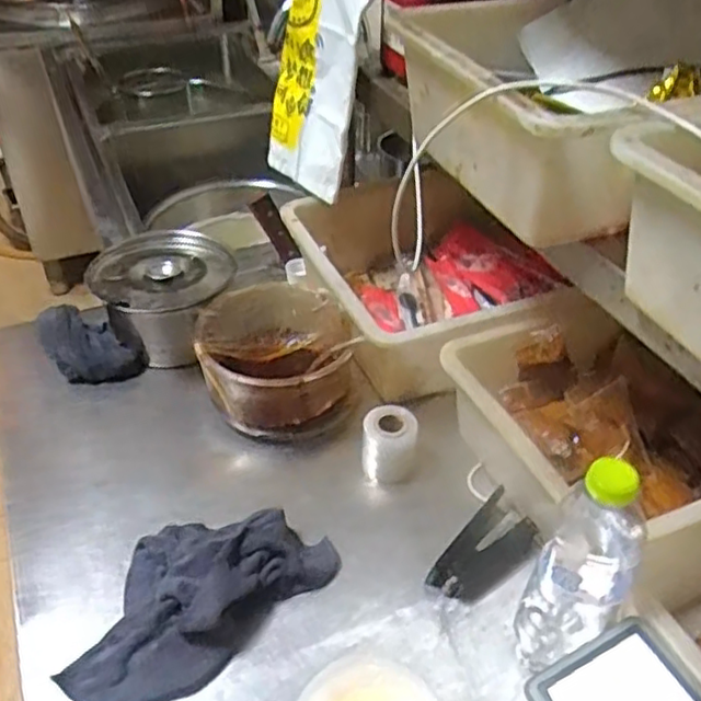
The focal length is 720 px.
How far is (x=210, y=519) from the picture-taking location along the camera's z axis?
0.718 m

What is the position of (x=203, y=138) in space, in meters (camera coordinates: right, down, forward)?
(-0.322, -0.464, 1.577)

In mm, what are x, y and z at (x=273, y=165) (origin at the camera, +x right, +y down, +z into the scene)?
(-106, -253, 987)

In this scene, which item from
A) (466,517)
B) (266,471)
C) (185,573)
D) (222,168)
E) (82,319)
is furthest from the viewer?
(222,168)

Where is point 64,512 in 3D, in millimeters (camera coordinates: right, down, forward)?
(-283, 159, 711)

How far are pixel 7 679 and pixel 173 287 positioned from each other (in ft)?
3.488

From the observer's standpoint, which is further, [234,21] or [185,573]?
[234,21]

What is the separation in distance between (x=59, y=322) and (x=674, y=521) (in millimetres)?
705

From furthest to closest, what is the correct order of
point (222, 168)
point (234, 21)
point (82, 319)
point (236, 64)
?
point (234, 21), point (236, 64), point (222, 168), point (82, 319)

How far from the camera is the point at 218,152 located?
5.467 ft

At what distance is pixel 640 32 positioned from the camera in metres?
0.693

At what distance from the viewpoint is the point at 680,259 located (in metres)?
0.449

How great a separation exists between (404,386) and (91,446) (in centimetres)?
35.4

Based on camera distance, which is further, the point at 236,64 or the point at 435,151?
the point at 236,64

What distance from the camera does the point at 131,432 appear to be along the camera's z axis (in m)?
0.806

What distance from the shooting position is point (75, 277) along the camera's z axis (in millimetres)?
2351

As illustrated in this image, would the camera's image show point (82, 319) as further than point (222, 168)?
No

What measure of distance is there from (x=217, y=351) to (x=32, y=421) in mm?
223

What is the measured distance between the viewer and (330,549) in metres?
0.678

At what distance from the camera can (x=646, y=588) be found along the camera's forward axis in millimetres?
595

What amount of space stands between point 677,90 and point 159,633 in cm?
57.5

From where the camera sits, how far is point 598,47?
693 mm

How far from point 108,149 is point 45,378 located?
2.798 feet
